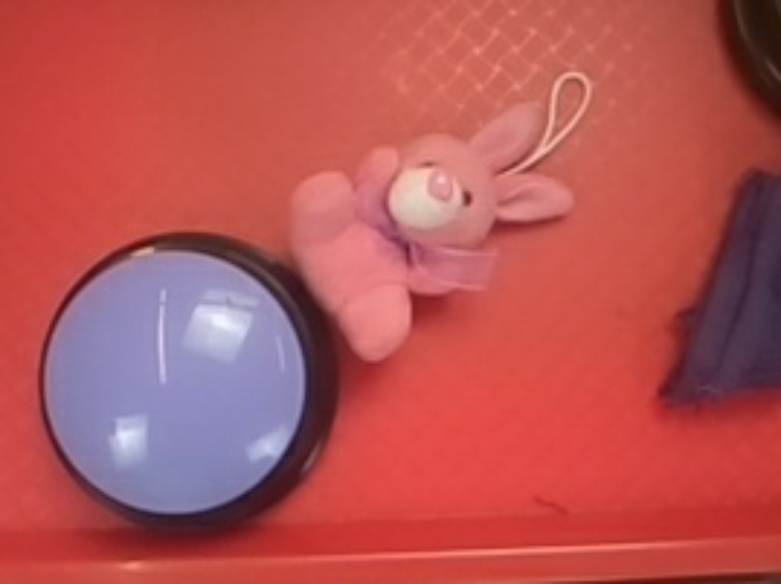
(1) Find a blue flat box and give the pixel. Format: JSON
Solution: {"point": null}
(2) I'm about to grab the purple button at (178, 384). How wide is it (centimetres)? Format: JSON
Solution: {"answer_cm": 8.5}
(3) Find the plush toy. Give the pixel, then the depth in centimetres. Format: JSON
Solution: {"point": [410, 219], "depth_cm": 26.8}
